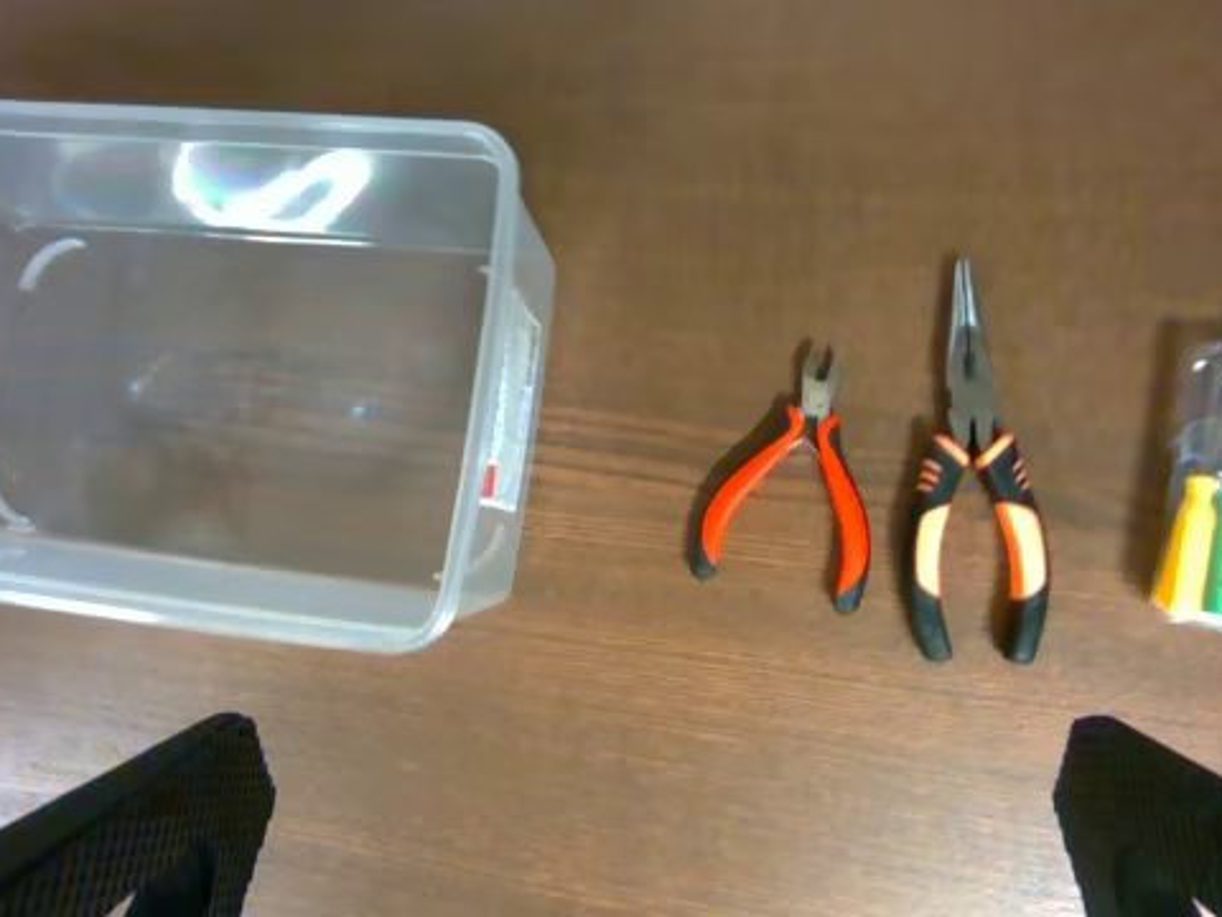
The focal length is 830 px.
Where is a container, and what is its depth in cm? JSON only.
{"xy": [204, 306], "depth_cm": 40.8}
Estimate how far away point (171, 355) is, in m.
0.41
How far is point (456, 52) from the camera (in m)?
0.41
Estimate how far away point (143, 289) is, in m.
0.41
